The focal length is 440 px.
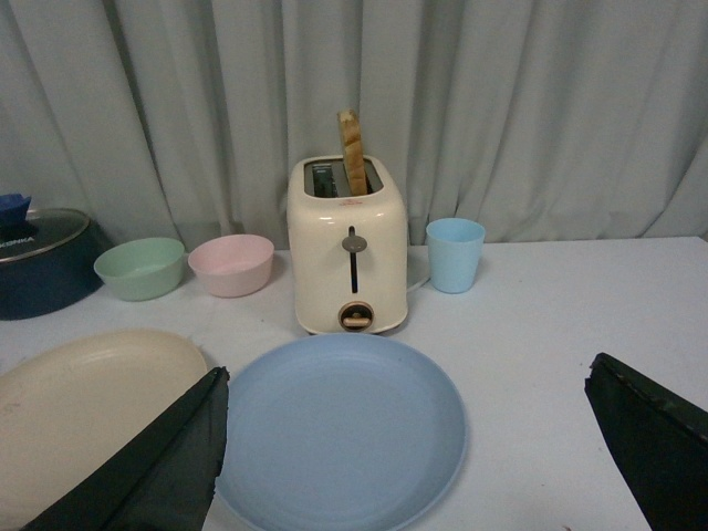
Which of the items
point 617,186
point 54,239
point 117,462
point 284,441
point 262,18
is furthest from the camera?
point 617,186

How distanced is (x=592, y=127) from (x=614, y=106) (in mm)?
36

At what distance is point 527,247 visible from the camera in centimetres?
71.9

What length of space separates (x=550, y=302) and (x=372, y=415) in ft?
1.014

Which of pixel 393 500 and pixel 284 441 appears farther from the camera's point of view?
pixel 284 441

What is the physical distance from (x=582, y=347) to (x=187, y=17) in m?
0.602

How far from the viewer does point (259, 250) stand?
0.681 metres

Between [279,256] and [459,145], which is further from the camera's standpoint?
[279,256]

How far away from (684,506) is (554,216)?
690mm

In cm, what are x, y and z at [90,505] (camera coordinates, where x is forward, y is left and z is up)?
(6.1, 3.7, -3.3)

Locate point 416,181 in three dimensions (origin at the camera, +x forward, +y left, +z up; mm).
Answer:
(650, -91, 131)

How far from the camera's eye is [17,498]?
350mm

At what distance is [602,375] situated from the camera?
9.3 centimetres

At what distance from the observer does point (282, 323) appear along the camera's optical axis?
55.6 cm

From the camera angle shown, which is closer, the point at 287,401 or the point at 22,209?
the point at 287,401

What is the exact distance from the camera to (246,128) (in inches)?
23.43

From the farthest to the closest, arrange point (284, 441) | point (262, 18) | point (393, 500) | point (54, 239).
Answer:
point (54, 239), point (262, 18), point (284, 441), point (393, 500)

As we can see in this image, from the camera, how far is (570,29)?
545mm

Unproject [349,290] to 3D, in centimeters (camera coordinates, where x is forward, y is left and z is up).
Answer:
(47.7, 0.6, -2.1)

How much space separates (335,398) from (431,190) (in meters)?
0.360

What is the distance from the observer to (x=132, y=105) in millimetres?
583

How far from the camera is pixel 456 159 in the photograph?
0.626 m

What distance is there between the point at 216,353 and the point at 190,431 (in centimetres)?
45.5
